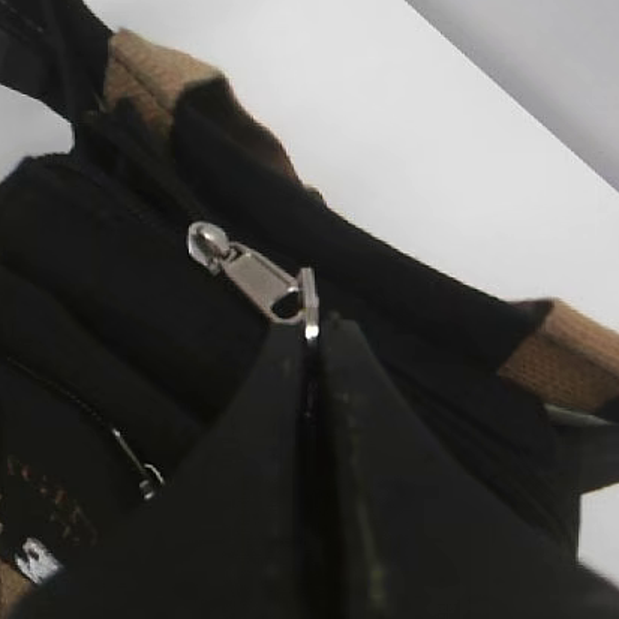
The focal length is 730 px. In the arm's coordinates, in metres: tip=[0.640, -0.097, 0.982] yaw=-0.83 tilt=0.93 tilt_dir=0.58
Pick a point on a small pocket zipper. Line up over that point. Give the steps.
Small pocket zipper: pixel (132, 462)
Where the gripper would land: (202, 527)
Error right in the picture ~ -0.029 m
Error up in the picture ~ -0.002 m
Picture right, in the arm's axes = (cos(yaw), sin(yaw)) = (cos(-0.83), sin(-0.83)) = (0.675, -0.738)
Picture up, in the arm's axes = (-sin(yaw), cos(yaw)) = (0.738, 0.675)
Move = error right * picture right + error up * picture up = -0.029 * (0.675, -0.738) + (-0.002) * (0.738, 0.675) = (-0.021, 0.020) m
New position = tip + move = (0.640, -0.097) + (-0.021, 0.020) = (0.619, -0.077) m
Length of the move = sqrt((-0.021)**2 + 0.020**2) = 0.029 m
Lined up to begin with (within 0.02 m)? 0.029 >= 0.02, so no
